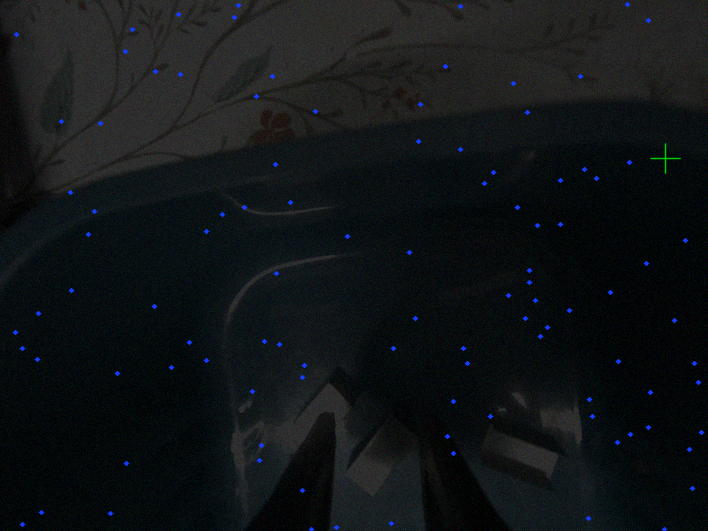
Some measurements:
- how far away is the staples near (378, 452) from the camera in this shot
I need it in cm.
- 10.8 centimetres
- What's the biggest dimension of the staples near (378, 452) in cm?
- 2.7 centimetres
